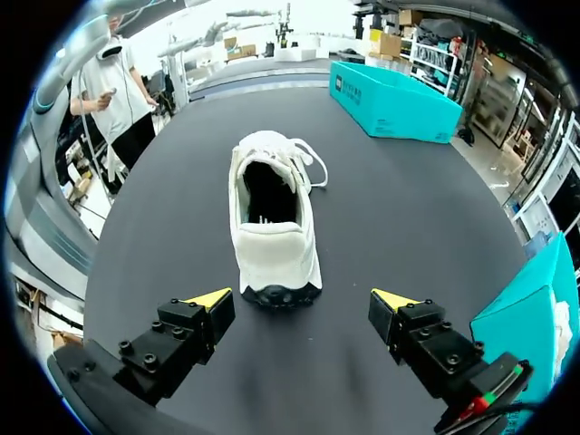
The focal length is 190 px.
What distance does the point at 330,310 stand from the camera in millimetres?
193

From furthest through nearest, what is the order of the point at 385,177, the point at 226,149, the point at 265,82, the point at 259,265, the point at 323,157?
the point at 265,82
the point at 226,149
the point at 323,157
the point at 385,177
the point at 259,265

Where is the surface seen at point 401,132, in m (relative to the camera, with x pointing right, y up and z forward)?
(0.251, 0.229, 0.396)

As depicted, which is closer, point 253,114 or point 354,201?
point 354,201

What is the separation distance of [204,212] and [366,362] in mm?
302

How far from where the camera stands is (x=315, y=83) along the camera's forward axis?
718 mm

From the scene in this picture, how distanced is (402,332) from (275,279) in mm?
96

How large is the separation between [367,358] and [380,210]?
20.7cm

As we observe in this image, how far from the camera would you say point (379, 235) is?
0.817 feet

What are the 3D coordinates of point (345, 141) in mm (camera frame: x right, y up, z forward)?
(95, 180, 387)

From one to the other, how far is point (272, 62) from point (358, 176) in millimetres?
1768

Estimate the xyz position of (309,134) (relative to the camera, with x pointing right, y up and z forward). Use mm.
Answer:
(16, 203, 403)

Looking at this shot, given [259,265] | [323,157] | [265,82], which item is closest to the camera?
[259,265]

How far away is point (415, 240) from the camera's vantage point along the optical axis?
0.24 m

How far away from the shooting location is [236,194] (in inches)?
6.85

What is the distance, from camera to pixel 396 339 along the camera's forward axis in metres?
0.07

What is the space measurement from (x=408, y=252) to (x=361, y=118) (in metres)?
0.36

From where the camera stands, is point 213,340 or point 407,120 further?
point 407,120

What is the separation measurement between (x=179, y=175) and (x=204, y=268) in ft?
0.78

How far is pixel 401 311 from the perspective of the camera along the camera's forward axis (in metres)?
0.07

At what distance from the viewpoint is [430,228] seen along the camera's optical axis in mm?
254

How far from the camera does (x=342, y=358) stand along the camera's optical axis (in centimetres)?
16.0

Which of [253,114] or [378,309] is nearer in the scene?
[378,309]
